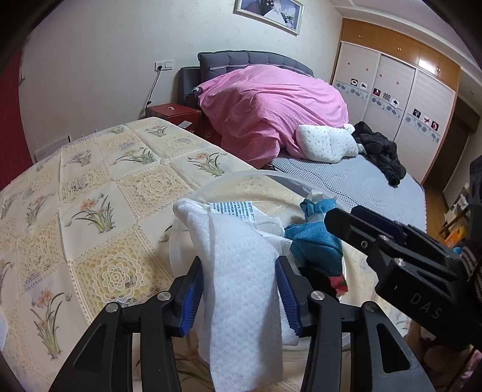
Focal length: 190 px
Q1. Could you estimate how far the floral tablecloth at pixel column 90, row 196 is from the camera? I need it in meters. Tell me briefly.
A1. It's about 0.203 m away.

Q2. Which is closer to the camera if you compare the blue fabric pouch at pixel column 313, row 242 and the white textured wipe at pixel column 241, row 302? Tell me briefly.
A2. the white textured wipe

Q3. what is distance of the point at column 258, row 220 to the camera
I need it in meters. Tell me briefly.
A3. Its depth is about 0.194 m.

